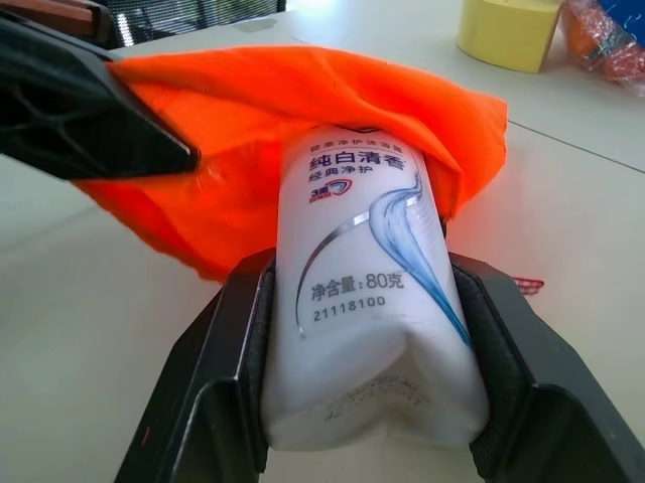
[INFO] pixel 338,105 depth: 10 cm
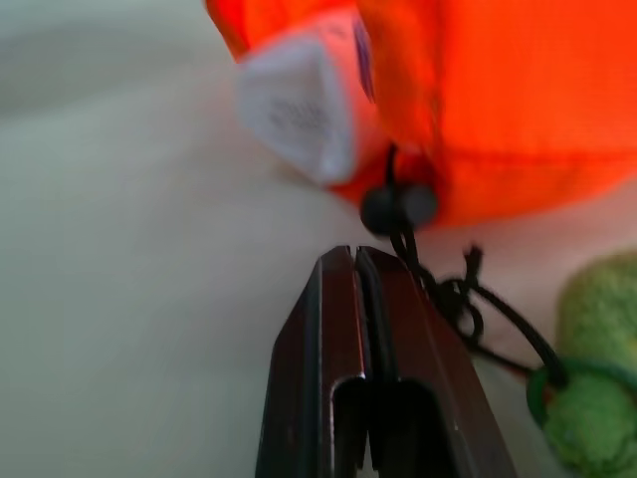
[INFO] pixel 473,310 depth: 9 cm
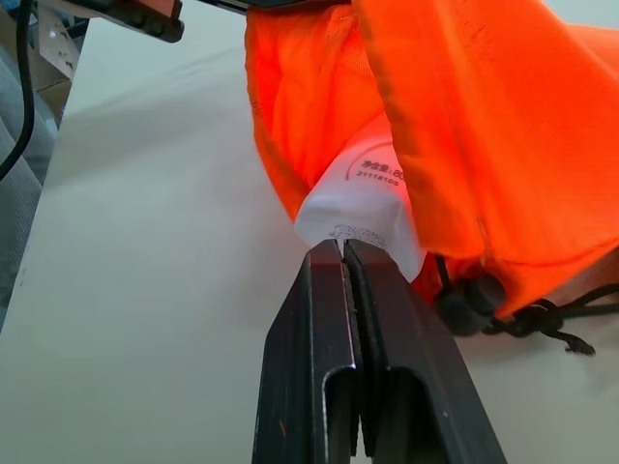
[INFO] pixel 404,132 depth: 10 cm
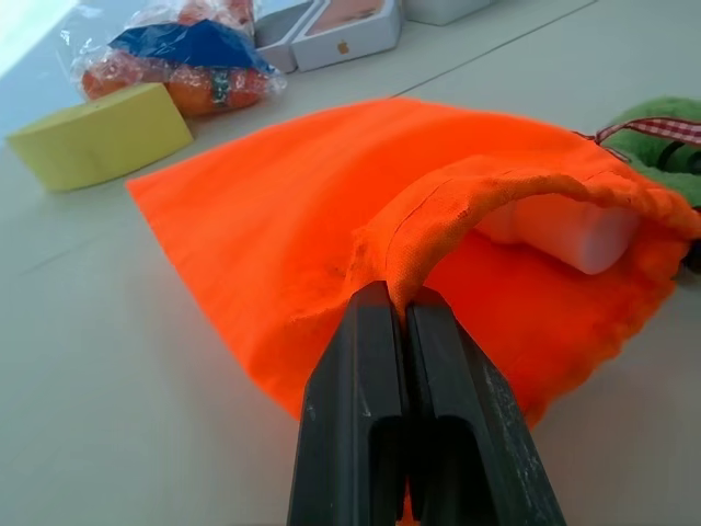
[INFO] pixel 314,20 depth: 44 cm
